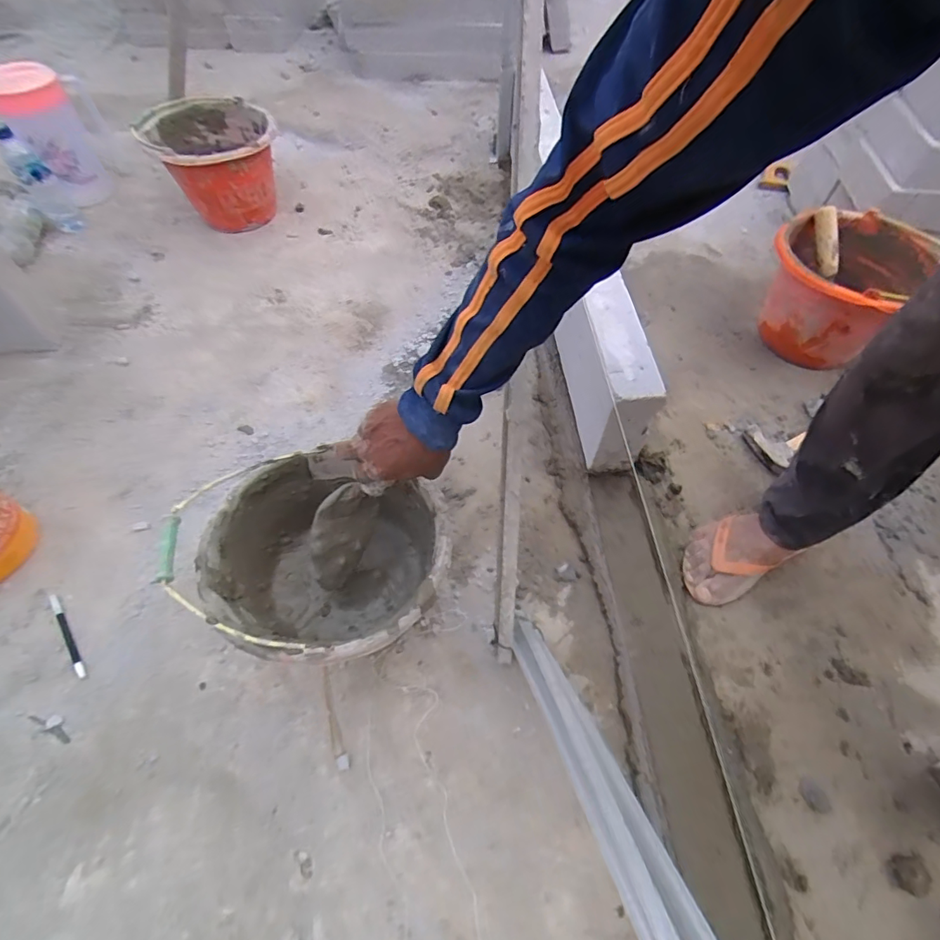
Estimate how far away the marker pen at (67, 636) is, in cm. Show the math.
Edges: (52, 593), (83, 679)
Real span across the line of sight ≈ 13.1 cm
Apparent span = √((83 − 52)² + (679 − 593)²) = 91 px
Focal length ≈ 490 px
Depth = focal length × real span / apparent span = 490 × 13.1 / 91 = 70.5 cm
